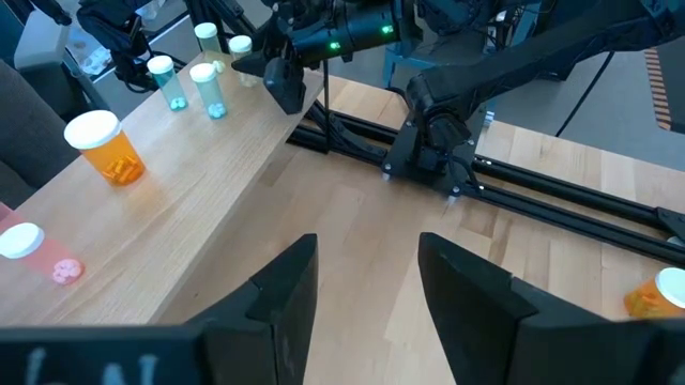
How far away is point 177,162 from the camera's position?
377 mm

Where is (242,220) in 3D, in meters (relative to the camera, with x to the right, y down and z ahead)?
(-0.144, 0.044, 0.506)

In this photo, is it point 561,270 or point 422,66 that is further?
point 422,66

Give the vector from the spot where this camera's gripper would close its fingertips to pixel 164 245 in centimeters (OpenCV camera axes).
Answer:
(-17.2, 3.2, 20.6)

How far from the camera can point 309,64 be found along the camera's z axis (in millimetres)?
393

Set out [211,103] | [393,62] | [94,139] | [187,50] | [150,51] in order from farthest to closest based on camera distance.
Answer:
1. [187,50]
2. [393,62]
3. [150,51]
4. [211,103]
5. [94,139]

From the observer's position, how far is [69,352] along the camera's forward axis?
0.034 metres

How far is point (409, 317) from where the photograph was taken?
0.421 m

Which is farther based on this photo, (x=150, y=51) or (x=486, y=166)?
(x=150, y=51)

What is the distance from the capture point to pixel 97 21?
0.598 metres

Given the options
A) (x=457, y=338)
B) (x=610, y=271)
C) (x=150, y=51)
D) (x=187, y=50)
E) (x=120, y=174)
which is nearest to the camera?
(x=457, y=338)

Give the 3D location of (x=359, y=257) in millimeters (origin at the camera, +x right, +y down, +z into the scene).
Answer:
(24, 90, 470)

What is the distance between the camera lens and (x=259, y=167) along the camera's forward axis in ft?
1.220

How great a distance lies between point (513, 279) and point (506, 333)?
0.015 m

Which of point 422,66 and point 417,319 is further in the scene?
point 422,66

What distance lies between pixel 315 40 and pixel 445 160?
0.265 m

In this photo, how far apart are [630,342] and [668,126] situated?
2449mm

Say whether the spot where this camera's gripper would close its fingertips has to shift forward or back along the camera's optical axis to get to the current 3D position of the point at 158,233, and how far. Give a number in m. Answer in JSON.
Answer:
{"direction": "forward", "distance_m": 0.213}

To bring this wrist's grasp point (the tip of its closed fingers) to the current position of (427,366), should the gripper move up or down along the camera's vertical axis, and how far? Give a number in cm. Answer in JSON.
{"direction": "down", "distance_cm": 17.9}

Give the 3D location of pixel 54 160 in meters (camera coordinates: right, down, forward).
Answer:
(-0.642, -0.066, 0.769)

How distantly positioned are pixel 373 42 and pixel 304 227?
26.3 centimetres

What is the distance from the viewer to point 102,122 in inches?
12.64

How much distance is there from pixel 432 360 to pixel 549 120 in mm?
1839

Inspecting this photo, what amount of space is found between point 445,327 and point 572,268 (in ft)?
1.546

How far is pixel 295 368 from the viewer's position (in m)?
0.074

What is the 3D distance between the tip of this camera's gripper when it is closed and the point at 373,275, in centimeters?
35.8

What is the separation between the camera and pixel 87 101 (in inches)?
40.21
